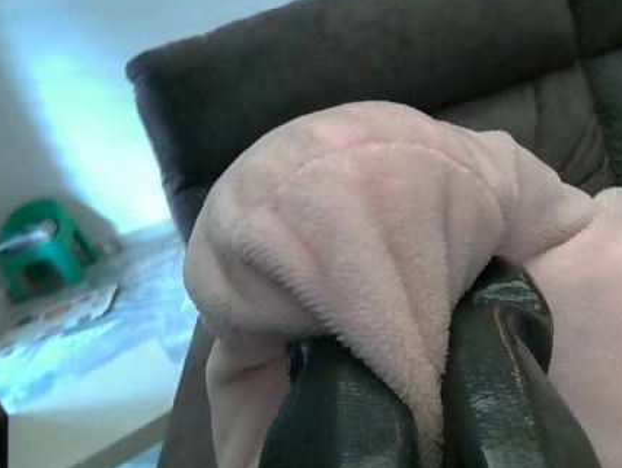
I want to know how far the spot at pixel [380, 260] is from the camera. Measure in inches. 2.7 in
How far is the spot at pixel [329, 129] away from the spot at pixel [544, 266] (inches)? 2.1 in
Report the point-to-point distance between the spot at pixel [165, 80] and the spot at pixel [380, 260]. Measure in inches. 34.4 in
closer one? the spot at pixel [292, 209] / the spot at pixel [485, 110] the spot at pixel [292, 209]
